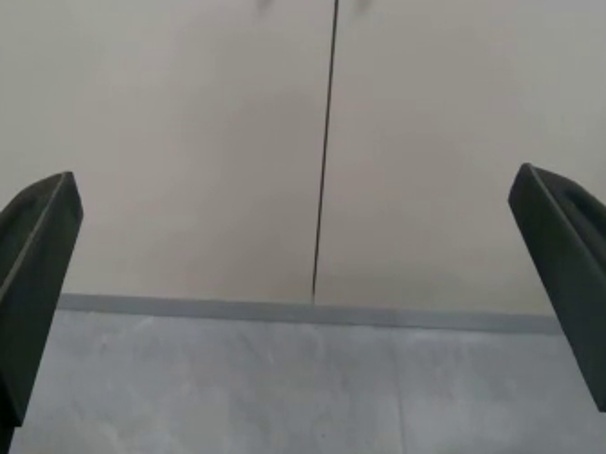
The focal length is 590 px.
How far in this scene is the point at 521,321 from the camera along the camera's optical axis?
2.805ft

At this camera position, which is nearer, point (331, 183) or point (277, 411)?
point (331, 183)

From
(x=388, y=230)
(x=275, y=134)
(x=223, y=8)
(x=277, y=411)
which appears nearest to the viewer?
(x=223, y=8)

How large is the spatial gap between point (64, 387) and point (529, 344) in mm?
653

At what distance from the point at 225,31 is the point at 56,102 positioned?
181 mm

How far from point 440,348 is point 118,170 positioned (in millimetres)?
519

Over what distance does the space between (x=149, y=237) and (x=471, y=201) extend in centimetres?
36.1

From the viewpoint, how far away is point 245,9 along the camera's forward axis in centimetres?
47.7

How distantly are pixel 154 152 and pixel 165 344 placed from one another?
1.140ft

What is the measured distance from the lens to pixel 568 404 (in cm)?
81.1

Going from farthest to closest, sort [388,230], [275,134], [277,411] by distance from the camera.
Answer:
[277,411]
[388,230]
[275,134]

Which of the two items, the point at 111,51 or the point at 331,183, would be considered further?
the point at 331,183

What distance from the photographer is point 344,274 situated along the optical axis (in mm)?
725

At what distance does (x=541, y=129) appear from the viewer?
1.866 feet

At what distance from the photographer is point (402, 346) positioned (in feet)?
2.809

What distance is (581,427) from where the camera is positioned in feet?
2.584

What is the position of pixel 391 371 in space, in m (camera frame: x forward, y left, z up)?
(0.828, -0.119, -0.198)

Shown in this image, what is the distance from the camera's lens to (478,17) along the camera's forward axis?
0.487 meters

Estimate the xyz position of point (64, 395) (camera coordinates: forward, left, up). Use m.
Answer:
(0.765, 0.321, -0.225)

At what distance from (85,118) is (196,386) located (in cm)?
40.4

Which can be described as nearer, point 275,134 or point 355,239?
point 275,134

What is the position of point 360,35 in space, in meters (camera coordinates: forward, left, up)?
(0.496, -0.047, 0.162)

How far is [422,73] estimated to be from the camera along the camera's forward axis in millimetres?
523
